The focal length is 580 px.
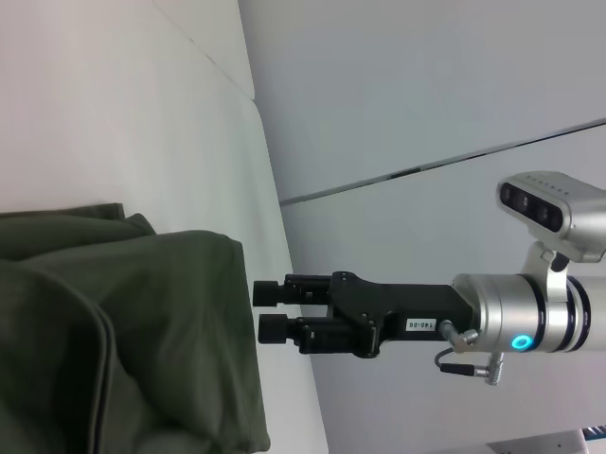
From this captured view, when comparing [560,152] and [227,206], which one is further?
[560,152]

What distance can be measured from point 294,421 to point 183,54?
404mm

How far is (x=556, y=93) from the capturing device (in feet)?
2.432

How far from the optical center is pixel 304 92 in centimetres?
82.8

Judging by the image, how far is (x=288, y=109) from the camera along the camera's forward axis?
0.832 m

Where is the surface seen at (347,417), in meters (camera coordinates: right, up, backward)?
(0.068, -0.254, -0.785)

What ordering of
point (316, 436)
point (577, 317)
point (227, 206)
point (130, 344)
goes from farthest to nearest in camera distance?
point (316, 436)
point (227, 206)
point (577, 317)
point (130, 344)

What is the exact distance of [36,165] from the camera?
31.1 centimetres

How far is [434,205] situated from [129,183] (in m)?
0.475

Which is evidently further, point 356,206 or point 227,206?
point 356,206

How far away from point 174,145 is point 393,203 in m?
0.375

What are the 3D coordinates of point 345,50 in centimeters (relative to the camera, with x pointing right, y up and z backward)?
(6.8, 25.5, -81.7)

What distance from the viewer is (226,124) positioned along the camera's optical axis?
65.8 centimetres

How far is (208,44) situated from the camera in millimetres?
665

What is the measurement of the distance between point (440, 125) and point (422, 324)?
42.8 cm

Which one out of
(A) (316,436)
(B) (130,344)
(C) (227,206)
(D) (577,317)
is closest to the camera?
(B) (130,344)

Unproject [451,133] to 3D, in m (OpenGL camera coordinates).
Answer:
(0.206, 0.129, -0.771)

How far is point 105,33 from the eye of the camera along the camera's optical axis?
42.4cm

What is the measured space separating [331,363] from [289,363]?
0.455 ft

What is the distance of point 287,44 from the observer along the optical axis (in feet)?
2.758

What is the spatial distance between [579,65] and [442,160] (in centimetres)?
20.3

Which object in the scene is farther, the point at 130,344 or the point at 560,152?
the point at 560,152

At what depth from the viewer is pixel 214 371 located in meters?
0.343
